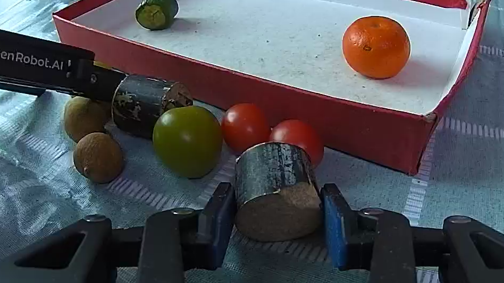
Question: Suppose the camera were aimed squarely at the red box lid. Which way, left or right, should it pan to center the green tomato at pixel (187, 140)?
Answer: Left

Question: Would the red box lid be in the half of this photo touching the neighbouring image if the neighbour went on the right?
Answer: Yes

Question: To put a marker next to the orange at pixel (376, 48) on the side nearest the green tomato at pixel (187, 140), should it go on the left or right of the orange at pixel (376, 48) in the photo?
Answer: Left

